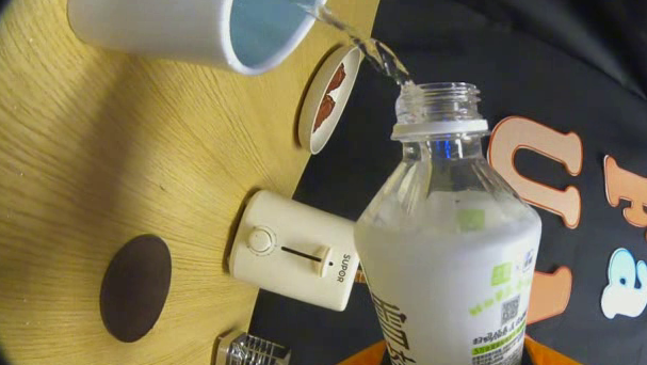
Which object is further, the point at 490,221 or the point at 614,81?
the point at 614,81

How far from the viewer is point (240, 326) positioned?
485mm

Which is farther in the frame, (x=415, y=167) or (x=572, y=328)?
(x=572, y=328)

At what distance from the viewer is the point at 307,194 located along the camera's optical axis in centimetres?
64.6

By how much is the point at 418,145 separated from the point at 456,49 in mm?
826

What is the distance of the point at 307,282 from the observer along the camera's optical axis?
37.3cm

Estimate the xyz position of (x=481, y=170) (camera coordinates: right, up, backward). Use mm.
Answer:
(43, 4, -90)

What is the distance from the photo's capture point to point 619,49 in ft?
2.228

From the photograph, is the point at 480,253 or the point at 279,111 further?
the point at 279,111

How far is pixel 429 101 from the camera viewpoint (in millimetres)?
92

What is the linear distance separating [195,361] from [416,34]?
87.4 cm

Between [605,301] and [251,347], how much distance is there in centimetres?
77.9

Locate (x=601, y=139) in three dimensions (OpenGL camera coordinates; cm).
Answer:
(73.8, 15.1, -72.3)

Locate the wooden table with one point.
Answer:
(67, 153)

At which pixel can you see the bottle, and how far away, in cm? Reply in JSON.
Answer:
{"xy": [451, 280], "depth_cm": 7.9}

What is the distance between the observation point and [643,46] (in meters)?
0.622

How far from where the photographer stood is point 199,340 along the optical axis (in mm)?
359

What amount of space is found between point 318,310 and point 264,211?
0.297 metres

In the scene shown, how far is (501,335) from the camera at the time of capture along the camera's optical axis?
0.084m
